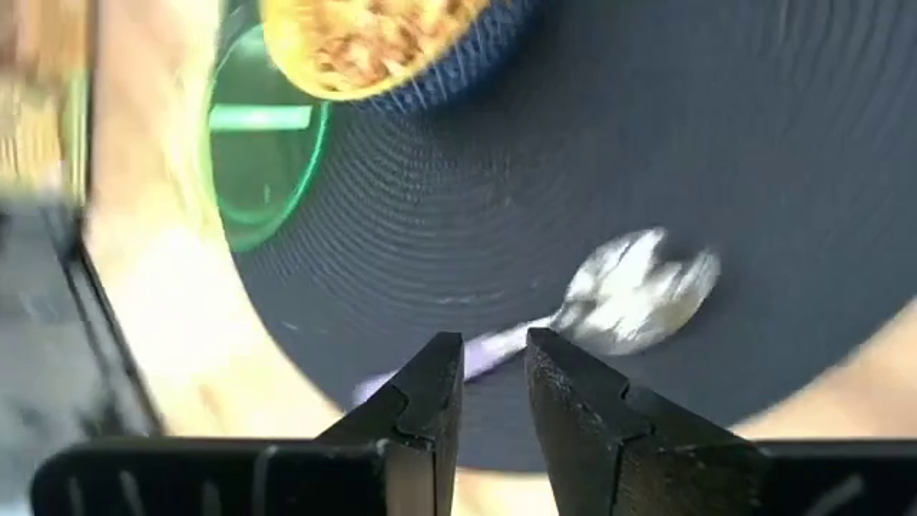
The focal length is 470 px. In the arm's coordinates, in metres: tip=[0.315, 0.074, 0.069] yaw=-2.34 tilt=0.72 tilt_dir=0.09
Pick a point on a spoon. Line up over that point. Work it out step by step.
Spoon: at (635, 295)
Where the gripper would land: (594, 326)
Gap right in the picture ≈ 0.015 m
Gap up in the picture ≈ 0.010 m
Picture right, in the arm's axes = (cos(yaw), sin(yaw)) = (cos(-2.34), sin(-2.34)) = (-0.696, -0.718)
Picture up, in the arm's axes = (-sin(yaw), cos(yaw)) = (0.718, -0.696)
Move = gap right * picture right + gap up * picture up = 0.015 * (-0.696, -0.718) + 0.010 * (0.718, -0.696) = (-0.003, -0.018) m
Goal = tip + move = (0.315, 0.074) + (-0.003, -0.018) = (0.312, 0.056) m
Distance to move = sqrt((-0.003)^2 + (-0.018)^2) = 0.018 m
Lined up already (within 0.02 m)? 0.018 < 0.02, so yes
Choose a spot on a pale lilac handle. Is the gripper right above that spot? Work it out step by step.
Pale lilac handle: at (495, 346)
Where the gripper would land: (594, 326)
Gap right in the picture ≈ -0.041 m
Gap up in the picture ≈ -0.009 m
Picture right, in the arm's axes = (cos(yaw), sin(yaw)) = (cos(-2.34), sin(-2.34)) = (-0.696, -0.718)
Picture up, in the arm's axes = (-sin(yaw), cos(yaw)) = (0.718, -0.696)
Move = gap right * picture right + gap up * picture up = -0.041 * (-0.696, -0.718) + (-0.009) * (0.718, -0.696) = (0.022, 0.036) m
Goal = tip + move = (0.315, 0.074) + (0.022, 0.036) = (0.337, 0.110) m
Distance to move = sqrt(0.022^2 + 0.036^2) = 0.042 m
Lined up (within 0.02 m)? 0.042 >= 0.02, so no
